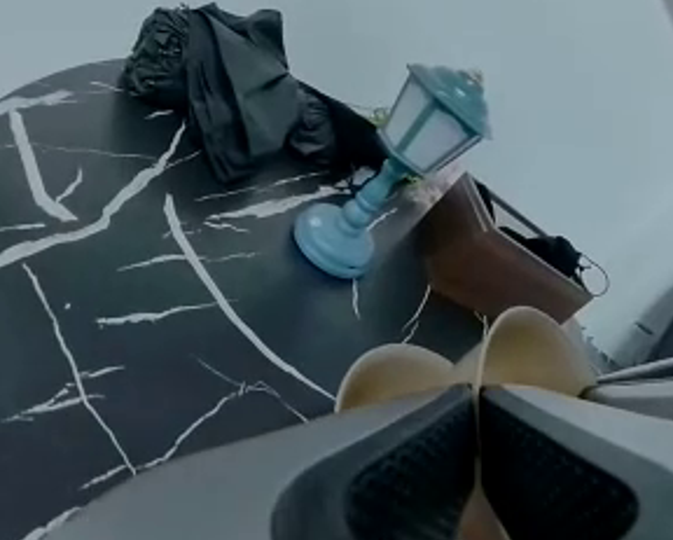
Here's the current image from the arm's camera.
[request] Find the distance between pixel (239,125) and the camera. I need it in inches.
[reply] roughly 10.9 in
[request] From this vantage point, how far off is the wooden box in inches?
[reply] roughly 12.7 in
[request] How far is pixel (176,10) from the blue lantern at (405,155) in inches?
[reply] roughly 9.3 in
